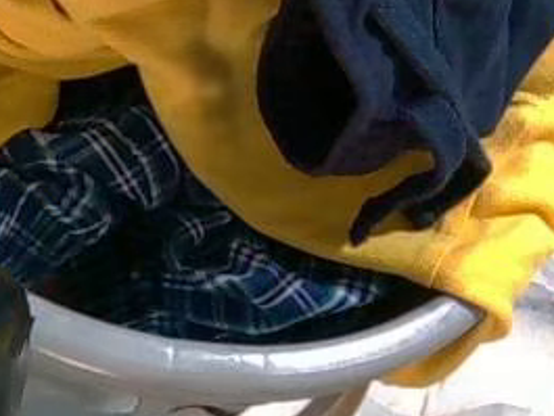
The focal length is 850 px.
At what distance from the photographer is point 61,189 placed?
26.7 centimetres

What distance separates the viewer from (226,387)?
0.827 ft

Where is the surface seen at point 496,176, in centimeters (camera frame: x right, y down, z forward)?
(8.3, -1.1, 32.3)

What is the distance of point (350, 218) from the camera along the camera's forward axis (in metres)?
0.300

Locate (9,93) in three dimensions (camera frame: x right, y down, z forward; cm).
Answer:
(-8.4, -3.5, 26.2)

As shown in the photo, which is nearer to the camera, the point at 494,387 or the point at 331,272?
the point at 331,272

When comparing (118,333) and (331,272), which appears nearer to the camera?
(118,333)

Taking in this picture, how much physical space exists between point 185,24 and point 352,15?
0.179 feet

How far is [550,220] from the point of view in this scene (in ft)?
1.056

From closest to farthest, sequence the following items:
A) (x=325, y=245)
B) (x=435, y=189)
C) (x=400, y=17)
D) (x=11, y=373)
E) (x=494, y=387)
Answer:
(x=11, y=373)
(x=400, y=17)
(x=435, y=189)
(x=325, y=245)
(x=494, y=387)

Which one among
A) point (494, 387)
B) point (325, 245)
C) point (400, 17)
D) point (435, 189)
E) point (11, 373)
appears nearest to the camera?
point (11, 373)

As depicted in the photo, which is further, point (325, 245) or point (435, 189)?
point (325, 245)

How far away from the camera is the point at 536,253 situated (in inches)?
12.32

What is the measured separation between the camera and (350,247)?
0.990 ft

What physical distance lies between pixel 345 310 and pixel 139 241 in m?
0.078

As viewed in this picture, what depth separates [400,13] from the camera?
0.750ft

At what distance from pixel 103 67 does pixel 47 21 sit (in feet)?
0.122

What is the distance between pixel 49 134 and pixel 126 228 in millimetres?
42

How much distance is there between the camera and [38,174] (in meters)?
0.263

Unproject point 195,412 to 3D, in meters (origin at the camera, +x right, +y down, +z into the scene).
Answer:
(-0.025, 0.064, 0.255)

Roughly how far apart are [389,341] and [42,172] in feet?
0.412

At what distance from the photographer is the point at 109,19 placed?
0.758 feet

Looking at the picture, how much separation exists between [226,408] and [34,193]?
0.091 metres
